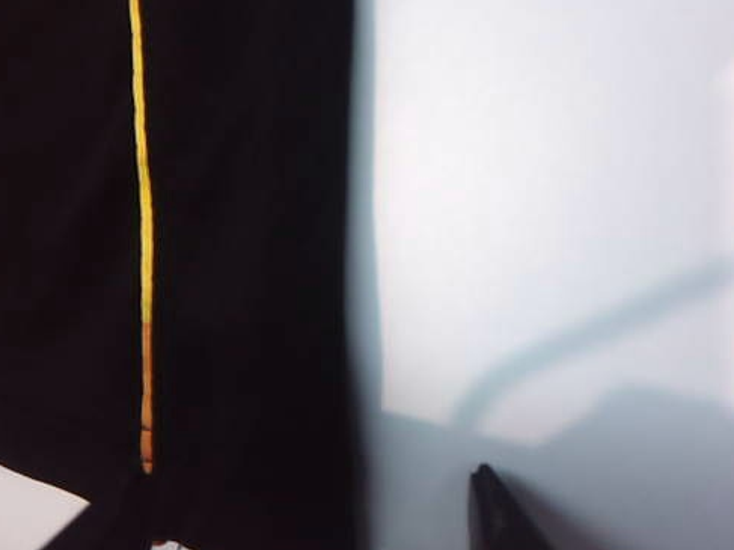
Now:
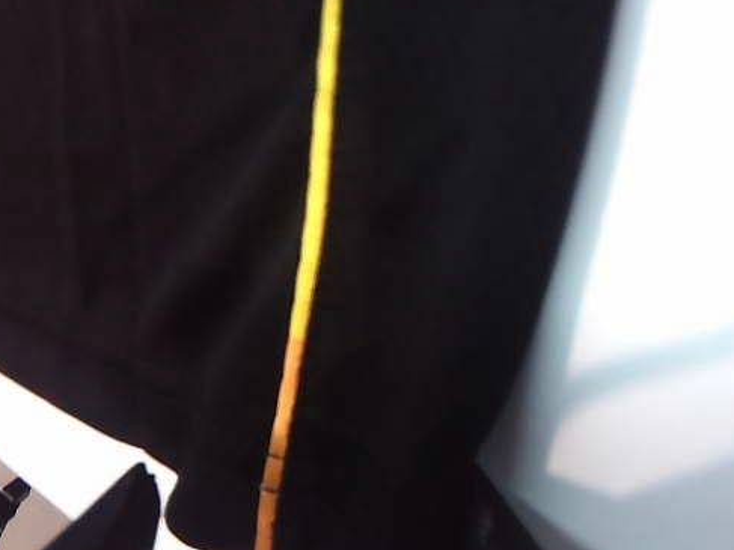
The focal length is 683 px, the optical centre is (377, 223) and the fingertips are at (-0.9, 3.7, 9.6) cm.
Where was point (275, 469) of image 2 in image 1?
[146, 440]
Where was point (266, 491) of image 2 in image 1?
[144, 462]
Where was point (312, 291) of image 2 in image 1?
[152, 278]
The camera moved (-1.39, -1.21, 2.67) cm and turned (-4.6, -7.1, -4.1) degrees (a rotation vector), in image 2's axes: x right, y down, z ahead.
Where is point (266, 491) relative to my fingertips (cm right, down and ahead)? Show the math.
Same point in image 1: (144, 462)
Lens distortion: small
Corrected for the turn = (144, 462) rotated by (4.6, 7.1, 4.1) degrees = (226, 382)
Parallax in y = 382 - 491 = -109 px
Pixels from centre = 382 - 223 = 159 px
Depth = (focal length × move down - pixels from centre × move ahead) / parallax = (683 × (-1.21) - 159 × 2.67) / (-109) = (-826.43 - 424.53) / (-109) = -1250.96 / (-109) = 11.5 cm
Right of the camera = (x - centre x) × depth / focal length = (266 - 377) × 11.5 / 683 = -1.9 cm
Down from the camera = (y - centre y) × depth / focal length = (491 - 223) × 11.5 / 683 = 4.5 cm
From the fingertips = (right, down, depth) - fingertips = (-1.9, 4.5, 11.5) - (-0.9, 3.7, 9.6) = (-1.0, 0.8, 1.9) cm
Is that point where the fingertips would close? maybe
